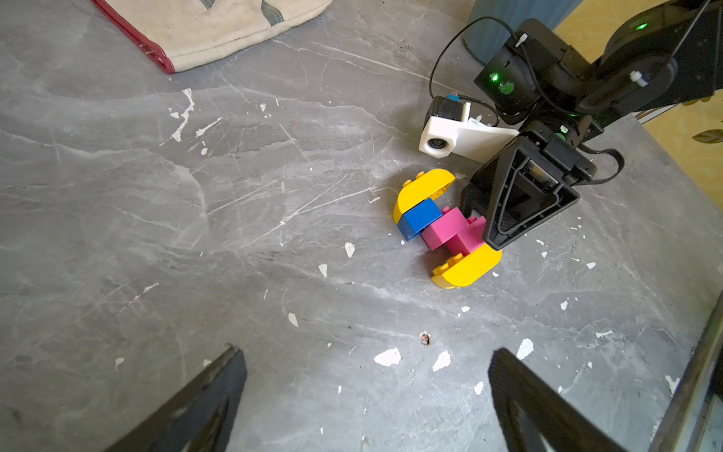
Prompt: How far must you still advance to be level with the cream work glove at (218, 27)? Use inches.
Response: 10.7 inches

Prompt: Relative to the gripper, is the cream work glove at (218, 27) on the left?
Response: yes

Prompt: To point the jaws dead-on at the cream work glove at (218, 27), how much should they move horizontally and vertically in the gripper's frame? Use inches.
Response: 6.2 inches left, 5.4 inches up

